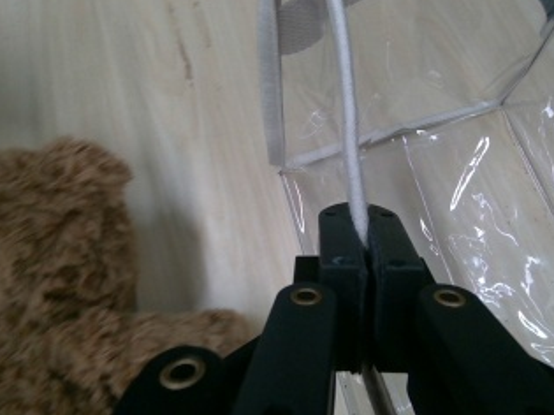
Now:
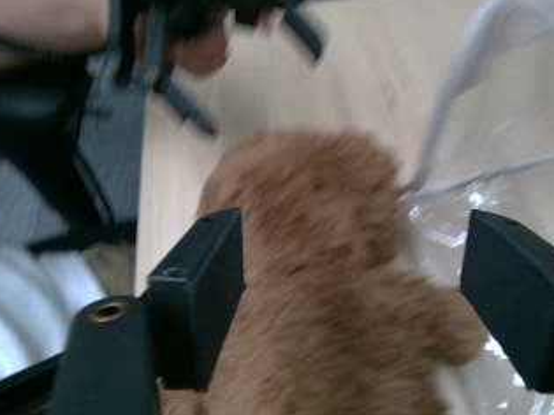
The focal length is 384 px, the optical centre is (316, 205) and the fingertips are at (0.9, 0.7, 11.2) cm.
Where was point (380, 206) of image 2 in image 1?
[69, 246]
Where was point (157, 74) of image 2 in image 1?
out of view
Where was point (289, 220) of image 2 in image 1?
out of view
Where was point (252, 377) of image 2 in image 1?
out of view
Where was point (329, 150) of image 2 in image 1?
[8, 174]
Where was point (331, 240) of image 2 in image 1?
out of view
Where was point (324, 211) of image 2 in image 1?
out of view
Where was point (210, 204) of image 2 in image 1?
out of view
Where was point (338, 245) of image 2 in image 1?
out of view
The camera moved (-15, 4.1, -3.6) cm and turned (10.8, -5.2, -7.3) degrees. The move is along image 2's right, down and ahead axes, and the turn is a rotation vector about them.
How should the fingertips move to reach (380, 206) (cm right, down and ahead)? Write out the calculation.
Match in image 1: (69, 246)
Lens distortion: small
Without the rotation = (69, 246) rotated by (-10.8, 5.2, 7.3) degrees = (102, 288)
Parallax in x = 102 − 380 = -278 px
Pixels from centre = 102 − 316 = -214 px
Depth = (focal length × move right − pixels from centre × move ahead) ÷ parallax = (384 × (-15) − (-214) × (-3.6)) ÷ (-278) = (-5760 − 770.4) ÷ (-278) = -6530.4 ÷ (-278) = 23.5 cm
Right of the camera = (x − centre x) × depth ÷ focal length = (380 − 316) × 23.5 ÷ 384 = 3.9 cm
Down from the camera = (y − centre y) × depth ÷ focal length = (206 − 205) × 23.5 ÷ 384 = 0.1 cm
From the fingertips = (right, down, depth) − fingertips = (3.9, 0.1, 23.5) − (0.9, 0.7, 11.2) = (3.0, -0.6, 12.3) cm
Between the fingers? no
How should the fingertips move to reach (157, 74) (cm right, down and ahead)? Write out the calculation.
Match in image 1: out of view, so can't triangulate
Estimated depth ≈ 22.1 cm
Right of the camera = (x − centre x) × depth ÷ focal length = (157 − 316) × 22.1 ÷ 384 = -9.2 cm
Down from the camera = (y − centre y) × depth ÷ focal length = (74 − 205) × 22.1 ÷ 384 = -7.5 cm
From the fingertips = (right, down, depth) − fingertips = (-9.2, -7.5, 22.1) − (0.9, 0.7, 11.2) = (-10.1, -8.2, 10.9) cm
Between the fingers? no
